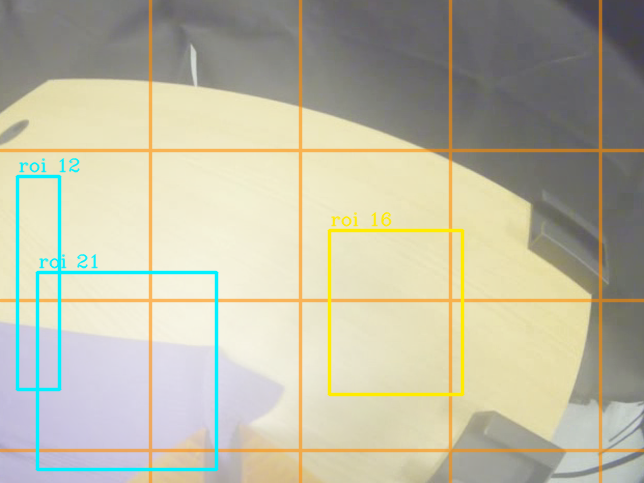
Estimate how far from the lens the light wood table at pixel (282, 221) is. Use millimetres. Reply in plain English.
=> Roughly 200 millimetres.
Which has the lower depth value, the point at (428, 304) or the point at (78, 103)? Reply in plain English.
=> The point at (428, 304), it seems.
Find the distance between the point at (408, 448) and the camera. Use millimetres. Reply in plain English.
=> Roughly 133 millimetres from the viewpoint.
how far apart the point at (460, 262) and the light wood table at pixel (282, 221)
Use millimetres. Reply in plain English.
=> Around 113 millimetres.
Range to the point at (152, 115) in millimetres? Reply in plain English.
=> Looks like 266 millimetres.
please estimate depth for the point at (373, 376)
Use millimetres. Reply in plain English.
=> Close to 152 millimetres.
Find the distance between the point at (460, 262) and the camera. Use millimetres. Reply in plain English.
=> The depth is 195 millimetres.
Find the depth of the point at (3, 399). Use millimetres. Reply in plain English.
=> Estimated at 103 millimetres.
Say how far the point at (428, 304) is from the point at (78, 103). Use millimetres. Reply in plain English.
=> ~427 millimetres
